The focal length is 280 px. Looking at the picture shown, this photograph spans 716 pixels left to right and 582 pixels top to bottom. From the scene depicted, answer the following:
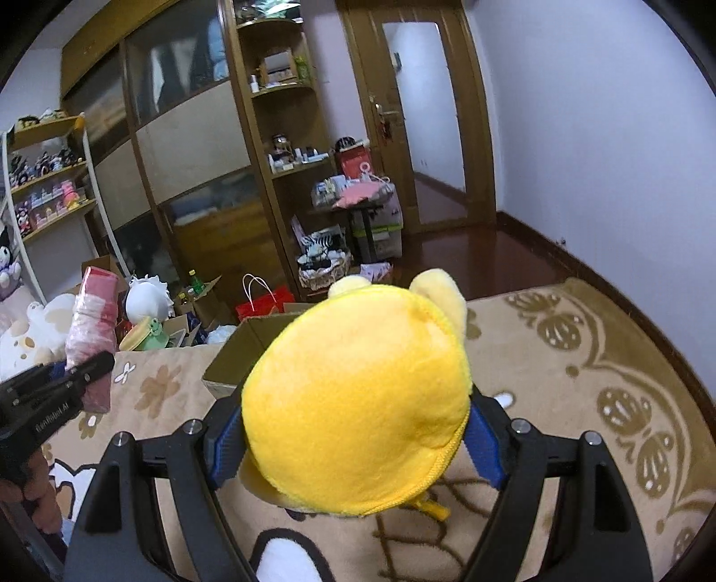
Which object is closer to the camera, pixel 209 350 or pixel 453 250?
pixel 209 350

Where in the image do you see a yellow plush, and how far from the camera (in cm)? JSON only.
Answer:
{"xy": [358, 403], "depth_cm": 7.8}

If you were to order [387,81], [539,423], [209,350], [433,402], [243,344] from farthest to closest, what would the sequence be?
1. [387,81]
2. [209,350]
3. [243,344]
4. [539,423]
5. [433,402]

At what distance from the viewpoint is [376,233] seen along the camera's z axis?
1582 mm

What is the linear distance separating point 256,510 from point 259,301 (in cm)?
85.0

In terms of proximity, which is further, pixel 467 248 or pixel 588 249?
pixel 467 248

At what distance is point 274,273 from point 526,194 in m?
1.73

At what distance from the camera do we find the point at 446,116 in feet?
5.20

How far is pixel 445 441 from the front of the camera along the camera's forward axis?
8.3 cm

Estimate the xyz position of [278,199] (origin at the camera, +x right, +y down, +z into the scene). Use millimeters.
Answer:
(-390, -486, 1277)

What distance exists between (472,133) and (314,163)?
1233mm

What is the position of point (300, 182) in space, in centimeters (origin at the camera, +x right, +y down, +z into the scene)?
(-31.4, -64.4, 143.7)

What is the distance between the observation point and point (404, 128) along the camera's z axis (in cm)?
161.2

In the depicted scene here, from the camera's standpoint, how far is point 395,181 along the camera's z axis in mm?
1808

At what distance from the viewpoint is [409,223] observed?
6.508 feet

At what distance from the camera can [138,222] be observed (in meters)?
1.30

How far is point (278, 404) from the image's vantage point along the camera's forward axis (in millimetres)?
80

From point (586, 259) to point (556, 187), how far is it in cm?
44.9
